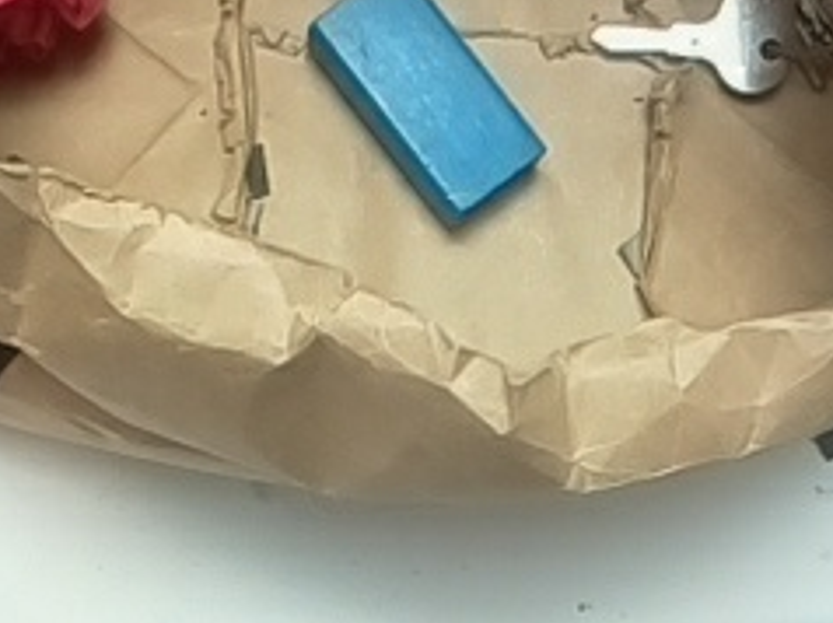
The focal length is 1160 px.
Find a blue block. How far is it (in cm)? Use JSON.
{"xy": [418, 89], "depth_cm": 28.5}
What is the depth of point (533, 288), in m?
0.294
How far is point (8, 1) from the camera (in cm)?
26.3
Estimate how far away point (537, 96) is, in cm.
29.9
